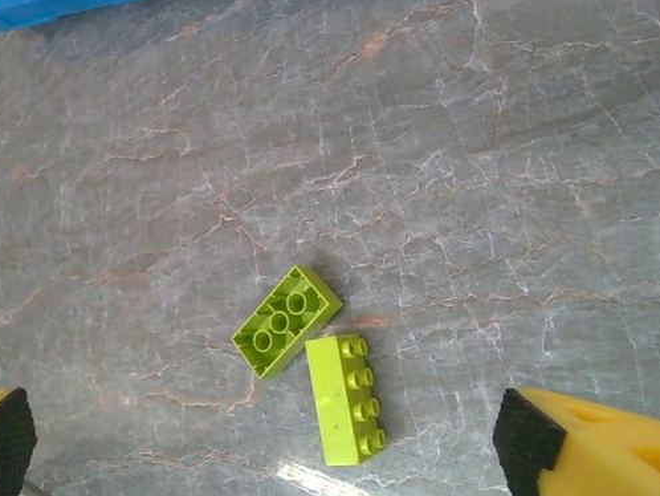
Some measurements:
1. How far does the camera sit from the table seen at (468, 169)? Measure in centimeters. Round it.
28 centimeters.
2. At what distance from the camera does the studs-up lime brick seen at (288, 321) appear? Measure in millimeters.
300 millimeters.
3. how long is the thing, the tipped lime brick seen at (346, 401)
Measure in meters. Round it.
0.06 meters.
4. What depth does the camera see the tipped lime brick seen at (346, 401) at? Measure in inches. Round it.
10 inches.
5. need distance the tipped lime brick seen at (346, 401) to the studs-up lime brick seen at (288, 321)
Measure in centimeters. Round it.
6 centimeters.
